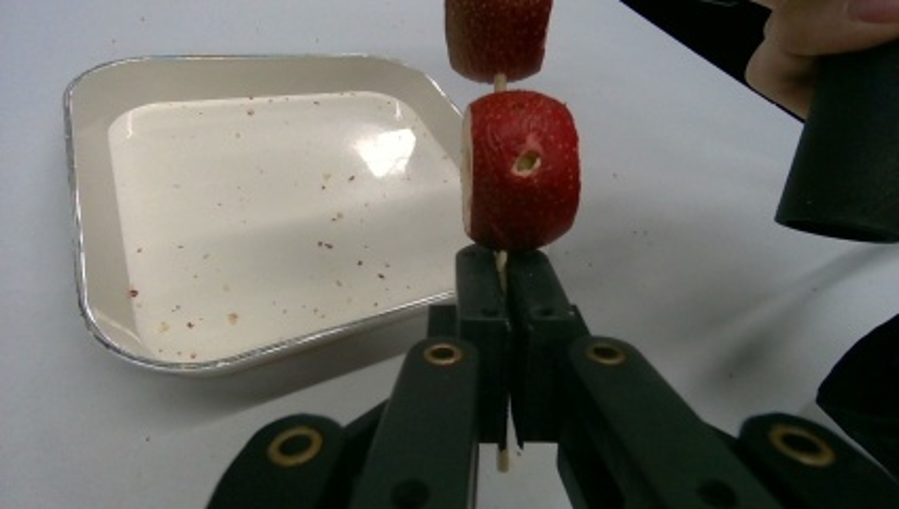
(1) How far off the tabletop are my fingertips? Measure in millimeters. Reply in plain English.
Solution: To bring its tips level with the tabletop, the hand must descend 47 millimetres.
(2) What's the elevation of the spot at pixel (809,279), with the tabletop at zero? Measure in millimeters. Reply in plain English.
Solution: Measured up from the tabletop, the spot at pixel (809,279) is at 0 millimetres.
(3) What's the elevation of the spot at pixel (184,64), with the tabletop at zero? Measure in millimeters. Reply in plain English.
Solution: Measured up from the tabletop, the spot at pixel (184,64) is at 17 millimetres.
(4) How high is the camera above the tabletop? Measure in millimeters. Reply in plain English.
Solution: The camera is 131 millimetres above the tabletop.
